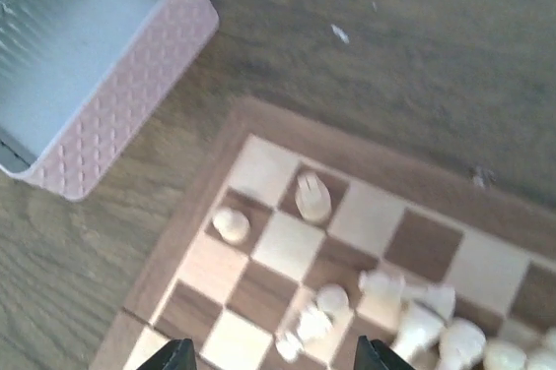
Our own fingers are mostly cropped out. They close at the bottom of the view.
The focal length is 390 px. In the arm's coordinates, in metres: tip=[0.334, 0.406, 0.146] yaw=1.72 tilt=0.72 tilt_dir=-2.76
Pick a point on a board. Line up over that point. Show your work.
Board: pixel (406, 218)
Spot straight below the gripper: (315, 344)
Error right in the picture ~ 0.048 m
Error up in the picture ~ 0.062 m
Picture right, in the arm's axes = (cos(yaw), sin(yaw)) = (cos(1.72), sin(1.72)) = (-0.149, 0.989)
Picture up, in the arm's axes = (-sin(yaw), cos(yaw)) = (-0.989, -0.149)
Move = error right * picture right + error up * picture up = 0.048 * (-0.149, 0.989) + 0.062 * (-0.989, -0.149) = (-0.068, 0.038) m
New position = tip + move = (0.334, 0.406) + (-0.068, 0.038) = (0.266, 0.444) m
Distance to move = sqrt((-0.068)**2 + 0.038**2) = 0.078 m
Lined up already (within 0.02 m)? 0.078 >= 0.02, so no
